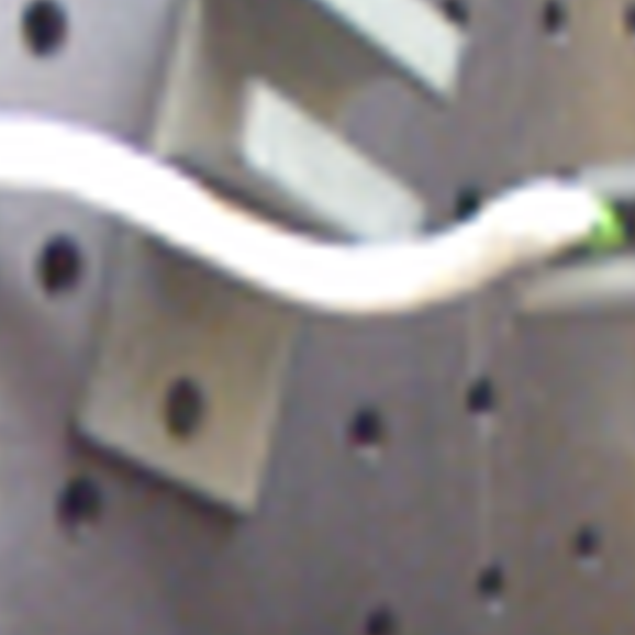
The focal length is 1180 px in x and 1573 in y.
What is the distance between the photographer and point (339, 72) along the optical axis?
0.167 m

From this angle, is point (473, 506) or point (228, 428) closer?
point (228, 428)

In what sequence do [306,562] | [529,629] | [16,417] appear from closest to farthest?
[16,417], [306,562], [529,629]

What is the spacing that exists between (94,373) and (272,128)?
0.036m

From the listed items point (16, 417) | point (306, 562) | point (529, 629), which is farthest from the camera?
point (529, 629)

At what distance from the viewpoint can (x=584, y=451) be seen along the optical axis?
0.216m

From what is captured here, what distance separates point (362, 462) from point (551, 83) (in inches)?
2.61

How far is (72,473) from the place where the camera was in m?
0.158

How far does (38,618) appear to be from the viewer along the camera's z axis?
0.154 m

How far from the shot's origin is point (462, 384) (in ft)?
0.650

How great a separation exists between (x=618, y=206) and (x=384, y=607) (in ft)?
0.250

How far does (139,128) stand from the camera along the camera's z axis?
0.163 m

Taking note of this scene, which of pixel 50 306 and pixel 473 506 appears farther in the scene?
pixel 473 506

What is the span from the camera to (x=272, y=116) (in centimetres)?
14.3

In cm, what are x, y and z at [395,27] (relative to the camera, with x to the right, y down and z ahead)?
(1.0, -2.9, 15.4)

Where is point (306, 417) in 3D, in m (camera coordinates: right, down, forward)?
(-0.002, 0.012, 0.180)

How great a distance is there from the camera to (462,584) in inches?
7.81

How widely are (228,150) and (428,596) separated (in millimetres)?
78

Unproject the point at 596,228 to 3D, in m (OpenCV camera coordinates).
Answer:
(0.031, -0.008, 0.130)

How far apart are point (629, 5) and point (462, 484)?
0.274ft

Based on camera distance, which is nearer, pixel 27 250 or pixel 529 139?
pixel 27 250

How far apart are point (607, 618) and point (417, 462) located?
55 millimetres

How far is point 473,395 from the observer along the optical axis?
208mm
